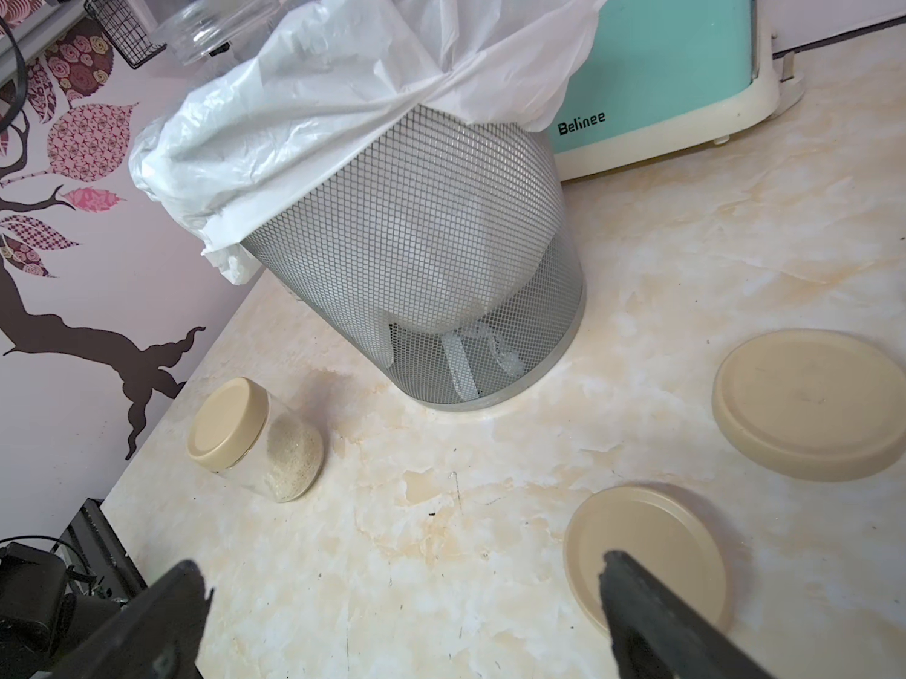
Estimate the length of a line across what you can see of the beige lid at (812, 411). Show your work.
Actual size ≈ 8.4 cm
Opposite edges: (809, 479), (817, 330)
Apparent size = √((817 - 809)² + (479 - 330)²) = 149 px
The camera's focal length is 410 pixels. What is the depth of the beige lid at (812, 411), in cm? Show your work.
Distance from the camera = focal length · actual size / apparent size = 410 · 8.4 / 149 = 23.1 cm
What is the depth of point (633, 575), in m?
0.084
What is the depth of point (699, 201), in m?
0.362
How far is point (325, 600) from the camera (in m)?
0.347
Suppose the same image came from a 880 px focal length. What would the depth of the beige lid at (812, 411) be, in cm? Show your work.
Distance from the camera = focal length · actual size / apparent size = 880 · 8.4 / 149 = 49.6 cm
